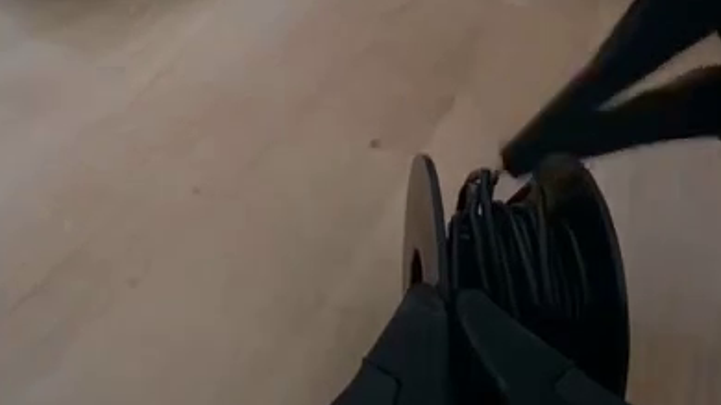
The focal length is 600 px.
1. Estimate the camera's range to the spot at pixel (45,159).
Maybe 176 millimeters.
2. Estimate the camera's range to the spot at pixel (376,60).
Maybe 255 millimeters.
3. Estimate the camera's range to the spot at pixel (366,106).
Maybe 233 millimeters.
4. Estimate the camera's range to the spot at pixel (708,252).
Maybe 233 millimeters.
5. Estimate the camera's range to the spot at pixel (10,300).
Maybe 146 millimeters.
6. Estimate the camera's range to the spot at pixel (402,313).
Maybe 92 millimeters.
